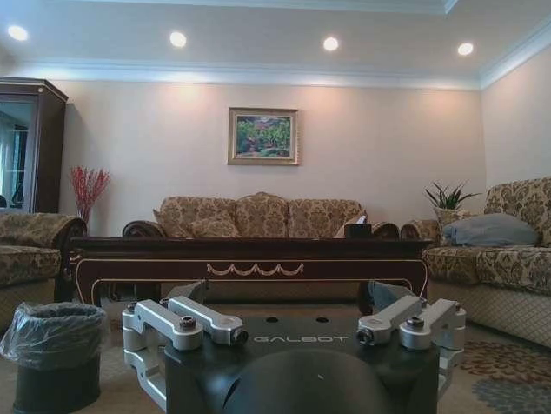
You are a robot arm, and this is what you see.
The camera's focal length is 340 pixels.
Q: what is distance of the surface at (468, 85) to the camera
Reply in plain English.
A: Depth: 12.8 feet.
Q: what is distance of the surface at (263, 293) to the camera
Reply in plain English.
A: Depth: 8.6 feet.
Q: what is distance of the surface at (302, 43) to the camera
Reply in plain English.
A: Depth: 10.9 feet.
Q: what is distance of the surface at (417, 269) to the camera
Reply in plain English.
A: Depth: 5.2 feet.
Q: what is distance of the surface at (126, 265) to the camera
Reply in plain English.
A: Depth: 4.9 feet.
